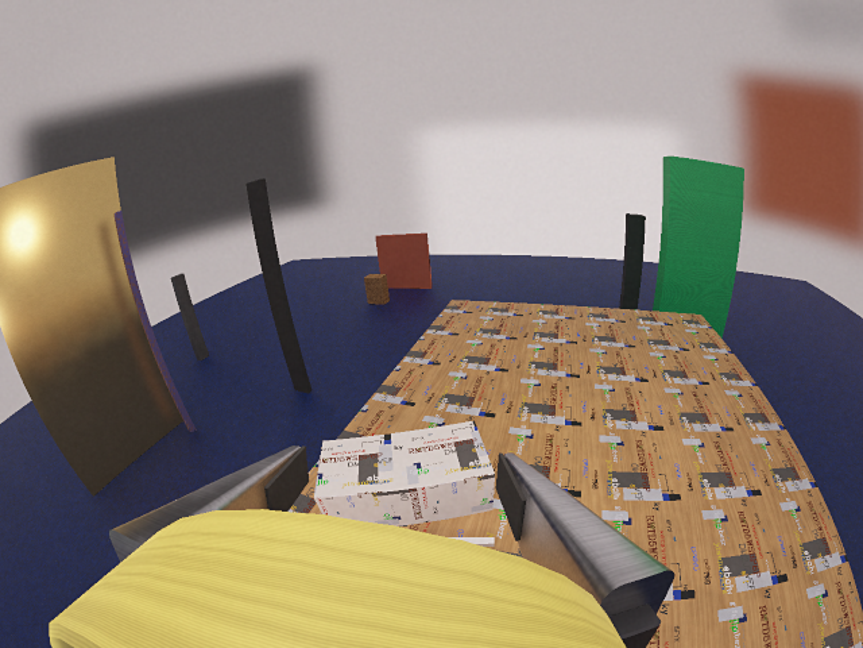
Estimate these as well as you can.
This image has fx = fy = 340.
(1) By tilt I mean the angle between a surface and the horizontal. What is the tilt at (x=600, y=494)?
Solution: 0 degrees
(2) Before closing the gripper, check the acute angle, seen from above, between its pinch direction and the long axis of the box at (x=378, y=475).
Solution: 8 degrees
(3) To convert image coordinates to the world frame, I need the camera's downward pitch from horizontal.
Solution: 24 degrees
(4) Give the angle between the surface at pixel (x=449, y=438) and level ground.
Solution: 0 degrees
